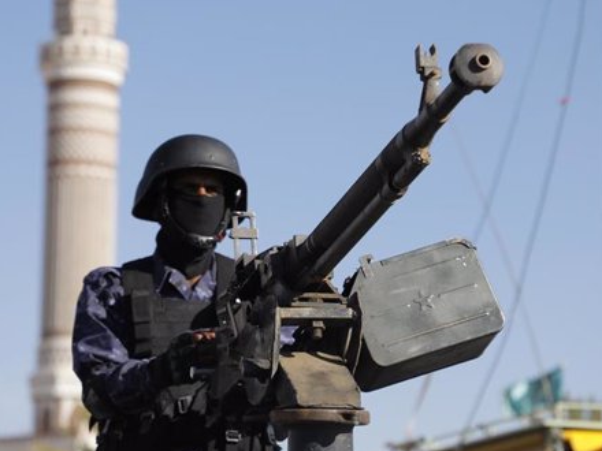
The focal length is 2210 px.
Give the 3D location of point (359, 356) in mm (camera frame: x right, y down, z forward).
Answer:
(142, 319, 5408)

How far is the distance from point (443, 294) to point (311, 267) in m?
0.38

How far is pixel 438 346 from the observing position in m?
5.33

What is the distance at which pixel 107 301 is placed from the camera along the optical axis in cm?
646

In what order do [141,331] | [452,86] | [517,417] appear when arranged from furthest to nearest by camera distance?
[517,417], [141,331], [452,86]

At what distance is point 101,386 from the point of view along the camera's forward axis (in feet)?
20.0

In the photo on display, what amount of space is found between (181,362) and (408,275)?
27.9 inches

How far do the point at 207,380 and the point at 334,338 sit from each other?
1.97 feet

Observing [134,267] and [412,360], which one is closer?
[412,360]

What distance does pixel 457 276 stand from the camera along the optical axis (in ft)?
17.8

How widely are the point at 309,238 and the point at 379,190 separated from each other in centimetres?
35

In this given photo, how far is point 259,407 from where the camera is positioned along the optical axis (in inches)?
229

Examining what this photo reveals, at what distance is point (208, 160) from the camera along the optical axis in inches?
255

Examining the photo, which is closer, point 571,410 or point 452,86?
point 452,86

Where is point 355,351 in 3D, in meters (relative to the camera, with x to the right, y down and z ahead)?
(0.13, 0.31, 5.41)

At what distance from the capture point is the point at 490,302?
546cm

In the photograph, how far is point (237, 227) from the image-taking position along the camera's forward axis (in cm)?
620

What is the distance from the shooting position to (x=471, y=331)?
5391 mm

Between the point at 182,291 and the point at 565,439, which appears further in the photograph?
the point at 565,439

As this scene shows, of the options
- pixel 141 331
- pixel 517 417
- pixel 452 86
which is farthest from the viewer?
pixel 517 417

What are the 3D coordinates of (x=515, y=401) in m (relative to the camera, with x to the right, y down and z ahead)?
(3.78, 3.11, 39.07)

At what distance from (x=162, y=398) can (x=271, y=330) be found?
30.1 inches

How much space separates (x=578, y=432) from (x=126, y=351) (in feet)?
39.0
